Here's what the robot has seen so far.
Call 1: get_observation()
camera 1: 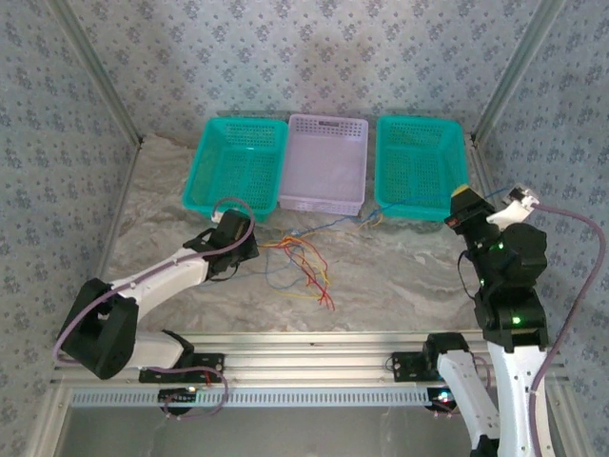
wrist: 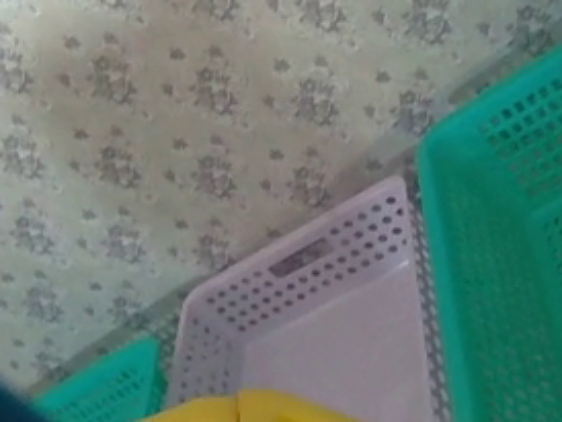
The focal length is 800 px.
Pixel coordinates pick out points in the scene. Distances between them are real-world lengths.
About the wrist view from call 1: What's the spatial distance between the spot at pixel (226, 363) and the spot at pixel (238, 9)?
0.337 m

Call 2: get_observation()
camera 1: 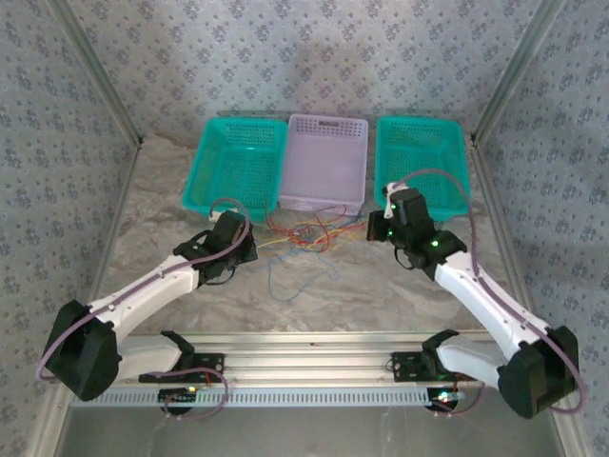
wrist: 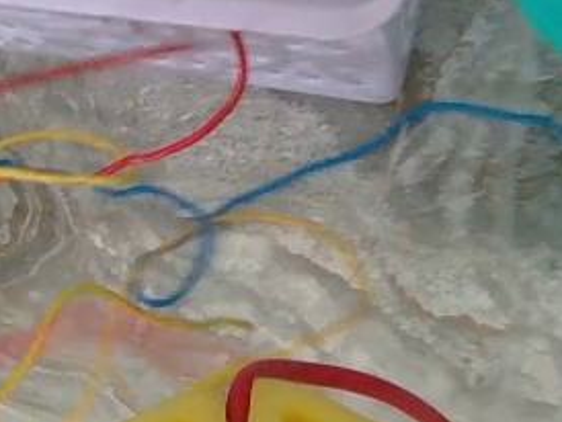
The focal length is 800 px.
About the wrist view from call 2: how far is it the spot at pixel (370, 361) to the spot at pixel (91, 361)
0.100 m

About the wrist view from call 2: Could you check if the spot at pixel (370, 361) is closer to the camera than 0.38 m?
yes

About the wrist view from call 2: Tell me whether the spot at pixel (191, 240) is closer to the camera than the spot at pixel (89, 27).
no

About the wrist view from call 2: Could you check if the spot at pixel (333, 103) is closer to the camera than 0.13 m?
no

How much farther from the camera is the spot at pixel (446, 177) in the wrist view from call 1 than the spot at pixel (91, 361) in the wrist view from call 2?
0.328 m

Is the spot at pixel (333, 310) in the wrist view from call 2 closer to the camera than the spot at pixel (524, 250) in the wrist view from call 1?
yes

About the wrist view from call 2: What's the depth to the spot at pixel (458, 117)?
0.287 m

